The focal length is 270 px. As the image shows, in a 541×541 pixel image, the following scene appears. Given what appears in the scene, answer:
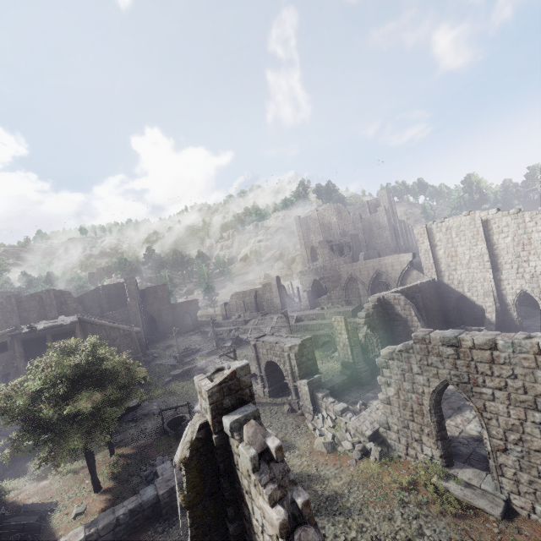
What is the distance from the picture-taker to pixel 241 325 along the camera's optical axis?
48.0 m

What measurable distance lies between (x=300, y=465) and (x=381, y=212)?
162 ft

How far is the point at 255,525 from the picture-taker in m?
6.02

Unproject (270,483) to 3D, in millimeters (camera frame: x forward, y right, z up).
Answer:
(5516, 9, -4352)

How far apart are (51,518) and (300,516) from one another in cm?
1616

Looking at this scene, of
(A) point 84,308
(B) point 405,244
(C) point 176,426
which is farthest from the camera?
(B) point 405,244

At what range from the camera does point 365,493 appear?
1170cm

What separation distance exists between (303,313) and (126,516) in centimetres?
3186

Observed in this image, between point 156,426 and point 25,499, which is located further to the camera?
point 156,426

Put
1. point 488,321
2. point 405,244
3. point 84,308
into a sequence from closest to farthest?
point 488,321 < point 84,308 < point 405,244

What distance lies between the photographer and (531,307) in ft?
98.8

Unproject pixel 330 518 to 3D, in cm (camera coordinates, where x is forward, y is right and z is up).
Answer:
(1080, 238, -990)

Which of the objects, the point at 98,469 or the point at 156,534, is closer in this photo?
the point at 156,534

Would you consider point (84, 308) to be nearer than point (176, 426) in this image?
No

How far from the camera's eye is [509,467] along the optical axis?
973cm

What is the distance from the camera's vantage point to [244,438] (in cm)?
612

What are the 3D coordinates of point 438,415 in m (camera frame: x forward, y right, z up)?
(11.78, 7.31, -6.31)

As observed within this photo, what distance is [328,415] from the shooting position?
1750 cm

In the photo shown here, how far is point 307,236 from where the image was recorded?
212 feet

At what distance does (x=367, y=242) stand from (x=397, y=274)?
952 inches

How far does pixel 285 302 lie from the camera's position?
46188mm

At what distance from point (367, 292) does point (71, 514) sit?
34.2m

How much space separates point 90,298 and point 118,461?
3822cm
